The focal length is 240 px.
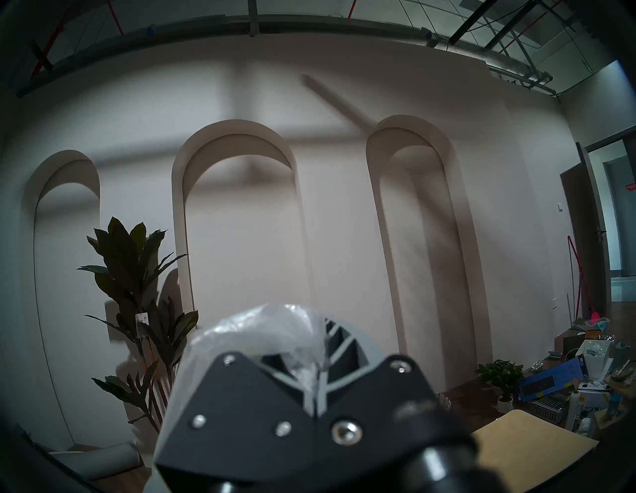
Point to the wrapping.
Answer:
(261, 330)

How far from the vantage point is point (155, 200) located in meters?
1.385

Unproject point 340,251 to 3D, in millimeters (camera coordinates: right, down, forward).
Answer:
(170, 33, 1543)

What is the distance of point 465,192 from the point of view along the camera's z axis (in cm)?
176.2

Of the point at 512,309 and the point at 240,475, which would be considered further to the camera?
the point at 512,309

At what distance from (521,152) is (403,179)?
1.251 meters

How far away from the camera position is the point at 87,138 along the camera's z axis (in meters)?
1.342

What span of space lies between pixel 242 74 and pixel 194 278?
1.466 meters

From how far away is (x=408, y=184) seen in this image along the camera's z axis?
189.3cm

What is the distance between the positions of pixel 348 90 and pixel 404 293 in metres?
1.565

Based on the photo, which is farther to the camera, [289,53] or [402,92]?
[402,92]

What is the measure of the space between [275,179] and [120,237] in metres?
1.032

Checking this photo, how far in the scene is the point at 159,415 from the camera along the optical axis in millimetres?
1150

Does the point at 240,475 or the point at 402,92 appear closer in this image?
the point at 240,475

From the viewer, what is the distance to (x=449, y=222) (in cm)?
191.6

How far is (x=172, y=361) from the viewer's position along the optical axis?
1.255 m

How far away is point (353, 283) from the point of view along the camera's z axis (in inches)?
60.36

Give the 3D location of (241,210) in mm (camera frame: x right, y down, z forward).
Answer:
(-509, -249, 1658)
